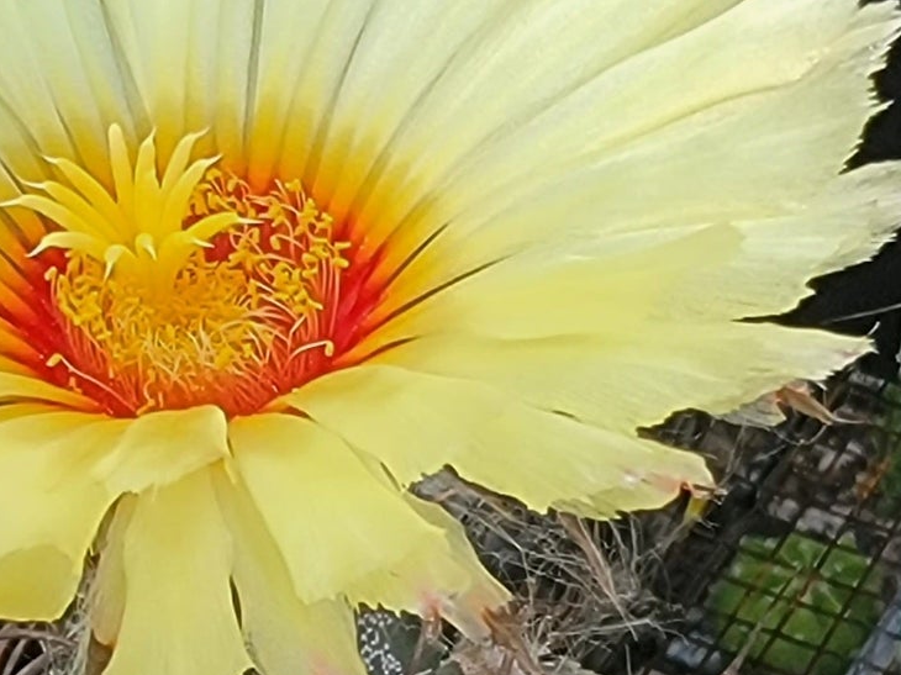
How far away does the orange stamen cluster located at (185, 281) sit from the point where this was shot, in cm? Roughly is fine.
23 cm
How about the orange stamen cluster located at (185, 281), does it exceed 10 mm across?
yes
